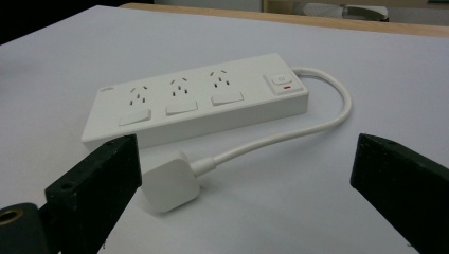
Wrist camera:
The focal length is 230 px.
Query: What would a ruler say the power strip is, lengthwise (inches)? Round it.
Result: 8in.
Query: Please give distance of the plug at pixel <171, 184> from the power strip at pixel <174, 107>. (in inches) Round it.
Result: 3in.
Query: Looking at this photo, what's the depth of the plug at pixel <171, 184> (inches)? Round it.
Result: 6in.
